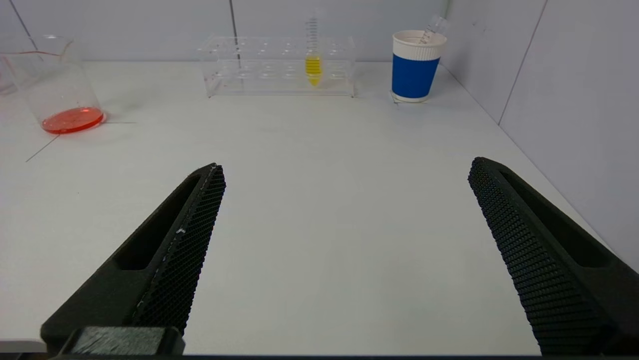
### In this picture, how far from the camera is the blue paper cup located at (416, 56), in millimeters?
457

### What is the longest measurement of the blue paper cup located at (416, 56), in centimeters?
11.1

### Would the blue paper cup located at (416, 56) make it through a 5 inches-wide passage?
Yes.

